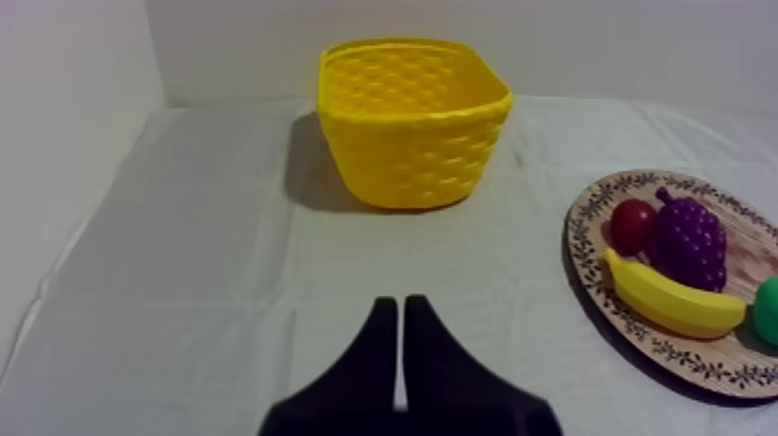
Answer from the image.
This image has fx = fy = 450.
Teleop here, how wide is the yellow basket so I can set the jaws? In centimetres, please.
About 16.8 centimetres.

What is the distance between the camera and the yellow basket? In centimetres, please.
About 59.3 centimetres.

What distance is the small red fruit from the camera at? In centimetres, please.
About 38.6 centimetres.

